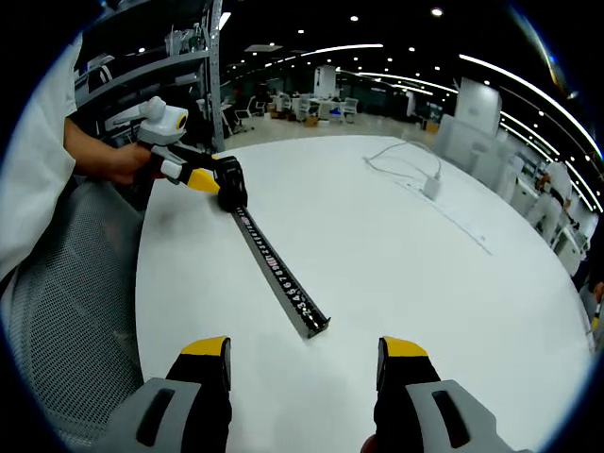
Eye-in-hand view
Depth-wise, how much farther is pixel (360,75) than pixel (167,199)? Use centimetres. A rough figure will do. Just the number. 333
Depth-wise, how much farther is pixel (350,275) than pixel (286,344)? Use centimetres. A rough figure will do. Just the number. 7
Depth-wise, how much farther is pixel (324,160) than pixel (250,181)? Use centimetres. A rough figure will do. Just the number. 11
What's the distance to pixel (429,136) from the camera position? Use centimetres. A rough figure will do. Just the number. 377
